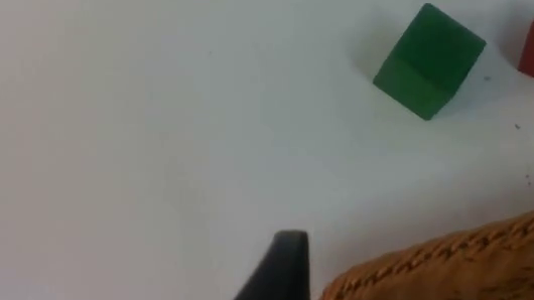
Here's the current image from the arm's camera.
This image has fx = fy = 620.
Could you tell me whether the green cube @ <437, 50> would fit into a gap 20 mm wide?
No.

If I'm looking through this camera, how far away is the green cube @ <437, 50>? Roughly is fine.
It's roughly 40 cm from the lens.

